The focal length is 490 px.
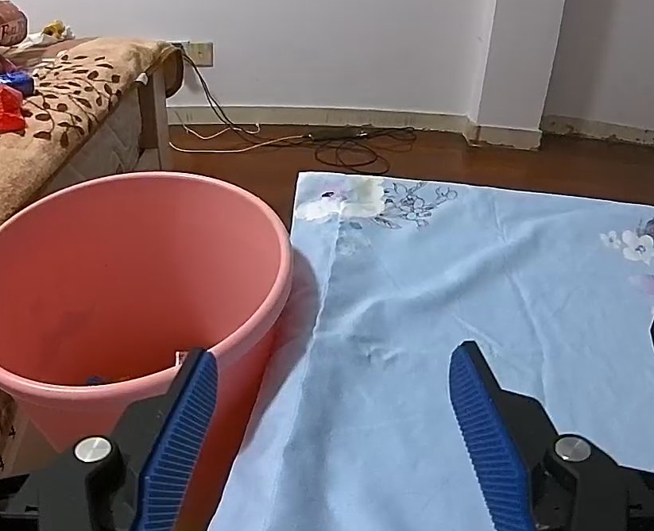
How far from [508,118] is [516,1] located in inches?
18.36

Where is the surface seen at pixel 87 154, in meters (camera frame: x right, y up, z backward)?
(-0.341, 0.152, -0.621)

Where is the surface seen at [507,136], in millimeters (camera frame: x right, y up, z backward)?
(708, 499, -1776)

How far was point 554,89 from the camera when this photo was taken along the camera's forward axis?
1871 millimetres

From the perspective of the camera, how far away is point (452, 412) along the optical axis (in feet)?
0.855

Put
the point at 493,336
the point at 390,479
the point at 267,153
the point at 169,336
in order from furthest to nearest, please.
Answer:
the point at 267,153 > the point at 169,336 > the point at 493,336 > the point at 390,479

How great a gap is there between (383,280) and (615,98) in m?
2.169

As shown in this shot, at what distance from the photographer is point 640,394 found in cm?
26.6

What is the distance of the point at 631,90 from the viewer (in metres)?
1.867

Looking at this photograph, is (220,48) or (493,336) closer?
(493,336)

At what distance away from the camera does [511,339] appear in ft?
1.007

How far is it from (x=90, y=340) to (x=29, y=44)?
0.754 metres

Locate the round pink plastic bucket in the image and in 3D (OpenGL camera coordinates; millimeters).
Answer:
(125, 293), at (-180, -27, -413)

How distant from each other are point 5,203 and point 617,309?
21.90 inches

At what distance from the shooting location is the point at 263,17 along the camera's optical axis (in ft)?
5.173

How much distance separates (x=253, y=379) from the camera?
27.7cm

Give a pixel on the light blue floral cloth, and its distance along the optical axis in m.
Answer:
(410, 309), 0.323 m

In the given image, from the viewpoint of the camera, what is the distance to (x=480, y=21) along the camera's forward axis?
1594 millimetres

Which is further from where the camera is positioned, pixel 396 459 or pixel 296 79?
pixel 296 79
